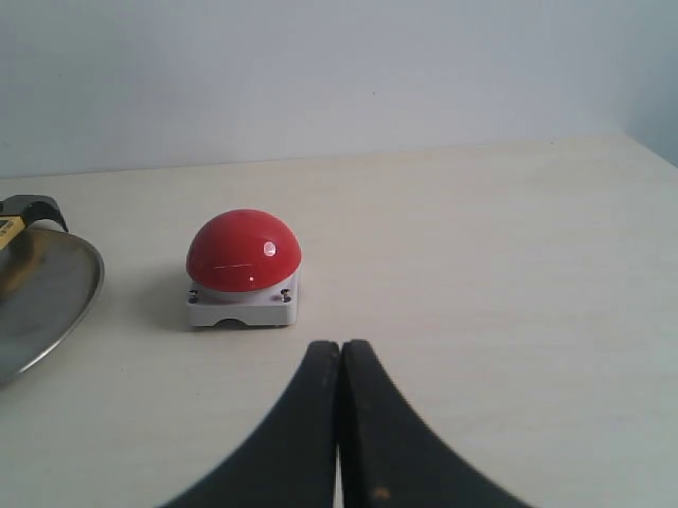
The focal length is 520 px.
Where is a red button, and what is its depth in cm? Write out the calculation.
Location: (246, 251)
Edge pixels: (190, 250), (300, 250)
Apparent span = 300 − 190 = 110 px
Real span ≈ 8.4 cm
Depth = focal length × real span ÷ apparent span = 520 × 8.4 ÷ 110 = 39.7 cm
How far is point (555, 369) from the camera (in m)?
0.358
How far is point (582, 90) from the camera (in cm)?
66.3
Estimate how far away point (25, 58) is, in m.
0.590
